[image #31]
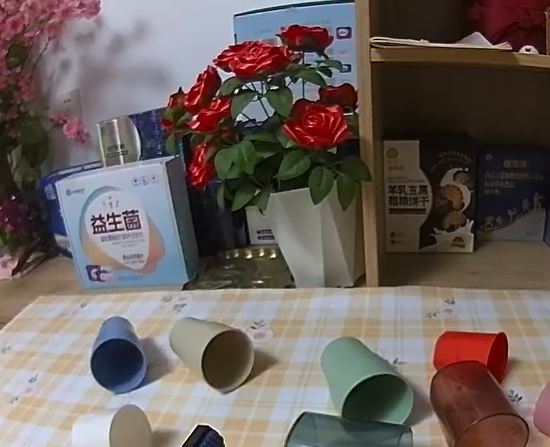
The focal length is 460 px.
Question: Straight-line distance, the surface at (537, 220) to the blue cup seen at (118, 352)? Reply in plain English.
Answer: The distance is about 80.4 cm.

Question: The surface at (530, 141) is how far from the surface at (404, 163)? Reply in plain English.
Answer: It comes to 30.0 cm.

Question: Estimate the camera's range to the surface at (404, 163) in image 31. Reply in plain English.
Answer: I'd say 80.6 cm.

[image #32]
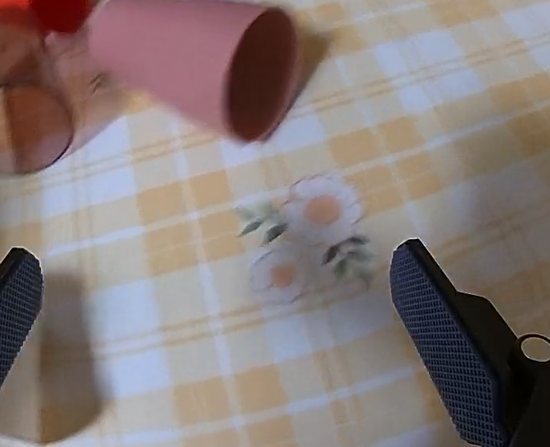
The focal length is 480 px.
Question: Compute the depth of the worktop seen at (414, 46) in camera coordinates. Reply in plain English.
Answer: 27.3 cm.

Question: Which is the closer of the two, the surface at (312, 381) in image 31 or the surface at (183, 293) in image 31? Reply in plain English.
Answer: Should be the surface at (312, 381) in image 31.

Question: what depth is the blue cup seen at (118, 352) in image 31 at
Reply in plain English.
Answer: The blue cup seen at (118, 352) in image 31 sits about 55.4 cm away.

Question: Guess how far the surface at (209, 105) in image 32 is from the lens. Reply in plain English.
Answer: Depth: 21.0 cm.

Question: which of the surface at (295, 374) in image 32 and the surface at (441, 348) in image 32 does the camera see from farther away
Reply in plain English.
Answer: The farther one is the surface at (295, 374) in image 32.

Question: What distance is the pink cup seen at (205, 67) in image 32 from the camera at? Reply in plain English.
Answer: Around 20.1 cm.

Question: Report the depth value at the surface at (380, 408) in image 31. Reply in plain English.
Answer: 40.9 cm, roughly.

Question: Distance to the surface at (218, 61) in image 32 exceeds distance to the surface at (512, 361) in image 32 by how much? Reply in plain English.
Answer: The surface at (218, 61) in image 32 is farther by 11.8 cm.

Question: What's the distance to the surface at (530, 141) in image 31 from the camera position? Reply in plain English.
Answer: Around 84.4 cm.

